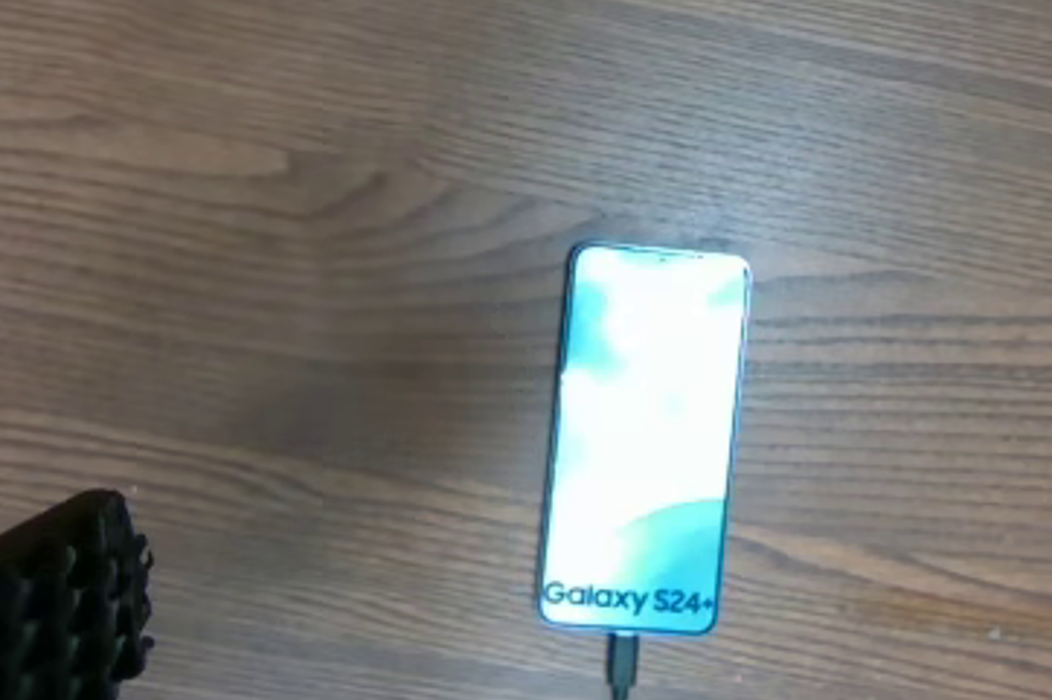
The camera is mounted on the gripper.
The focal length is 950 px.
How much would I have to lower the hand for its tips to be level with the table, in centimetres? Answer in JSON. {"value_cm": 30.3}
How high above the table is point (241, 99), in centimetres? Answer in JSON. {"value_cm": 0.0}
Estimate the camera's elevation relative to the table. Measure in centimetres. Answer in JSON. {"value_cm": 39.9}
